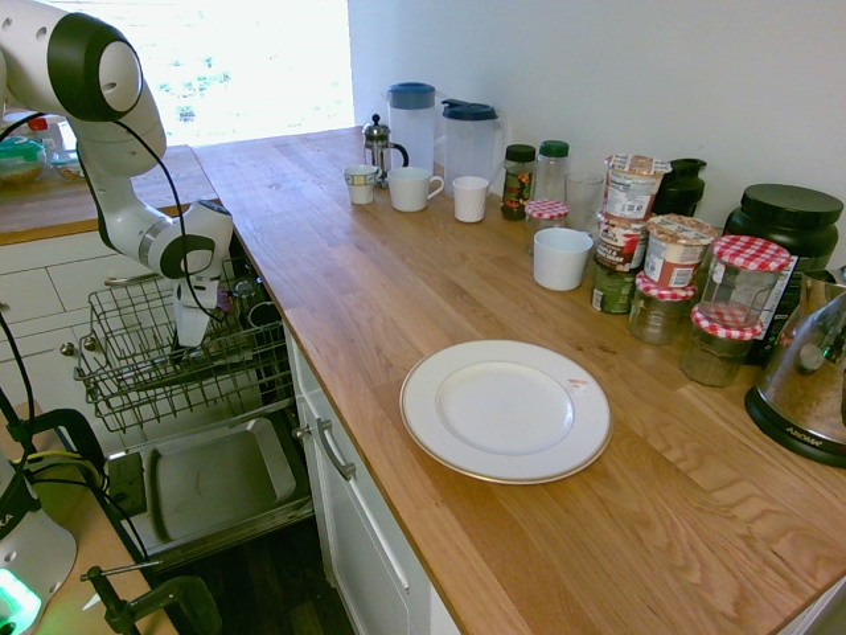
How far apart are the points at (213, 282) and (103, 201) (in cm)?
23.0
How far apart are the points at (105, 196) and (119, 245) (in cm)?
9.0
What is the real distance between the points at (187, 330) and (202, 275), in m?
0.106
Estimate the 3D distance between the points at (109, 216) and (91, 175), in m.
0.102
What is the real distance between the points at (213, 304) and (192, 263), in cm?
9.8
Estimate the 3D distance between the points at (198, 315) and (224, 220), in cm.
18.3
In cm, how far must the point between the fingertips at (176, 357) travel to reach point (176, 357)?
1.3
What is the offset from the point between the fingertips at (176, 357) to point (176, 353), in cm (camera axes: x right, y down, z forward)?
0.9, -1.0, -1.8
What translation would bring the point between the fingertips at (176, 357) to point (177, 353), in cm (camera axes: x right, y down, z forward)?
1.1, -1.0, -1.7
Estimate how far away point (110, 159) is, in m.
0.672
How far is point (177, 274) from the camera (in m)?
0.871
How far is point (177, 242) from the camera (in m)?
0.848
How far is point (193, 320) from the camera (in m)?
0.940
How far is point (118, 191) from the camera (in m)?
0.824
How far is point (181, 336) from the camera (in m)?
0.942
